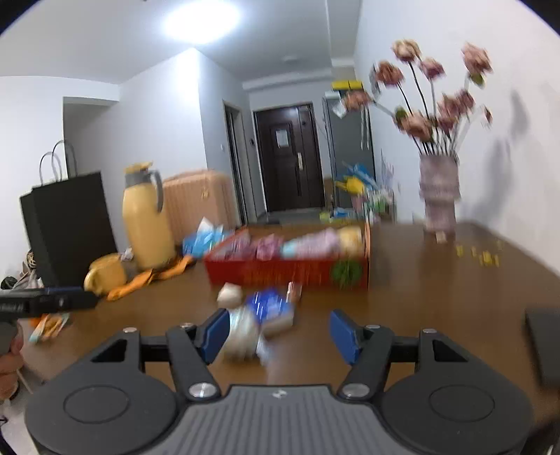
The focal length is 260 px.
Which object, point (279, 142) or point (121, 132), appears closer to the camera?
point (121, 132)

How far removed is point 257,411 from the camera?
0.048 metres

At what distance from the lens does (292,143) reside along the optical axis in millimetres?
4659

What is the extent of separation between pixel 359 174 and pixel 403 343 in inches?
109.65

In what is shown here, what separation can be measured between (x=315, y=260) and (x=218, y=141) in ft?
10.674

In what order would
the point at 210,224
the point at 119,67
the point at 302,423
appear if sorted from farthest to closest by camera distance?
the point at 119,67, the point at 210,224, the point at 302,423

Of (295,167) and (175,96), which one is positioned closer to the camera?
(175,96)

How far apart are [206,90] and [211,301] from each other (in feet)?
10.822

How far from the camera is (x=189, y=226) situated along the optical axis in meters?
0.826

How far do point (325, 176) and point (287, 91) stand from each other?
1845 mm

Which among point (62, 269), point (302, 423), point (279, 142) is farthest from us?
point (279, 142)

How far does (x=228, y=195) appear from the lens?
2.837ft

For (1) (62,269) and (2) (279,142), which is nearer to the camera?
(1) (62,269)

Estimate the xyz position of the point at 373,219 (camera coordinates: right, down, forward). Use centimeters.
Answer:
(82.6, -30.1, 220.3)

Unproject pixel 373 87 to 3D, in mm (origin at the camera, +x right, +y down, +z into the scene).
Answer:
(900, -1612, 2040)

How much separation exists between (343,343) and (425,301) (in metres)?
0.340

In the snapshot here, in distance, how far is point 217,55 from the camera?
2.750 meters

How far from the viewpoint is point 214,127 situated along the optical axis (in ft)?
10.087

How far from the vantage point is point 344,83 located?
276.4cm

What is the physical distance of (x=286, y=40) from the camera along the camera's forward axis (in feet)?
8.509

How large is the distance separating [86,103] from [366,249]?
3947mm

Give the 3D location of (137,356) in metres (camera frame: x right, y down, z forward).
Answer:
(-0.044, 0.031, 0.067)

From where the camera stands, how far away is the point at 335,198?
3.337m
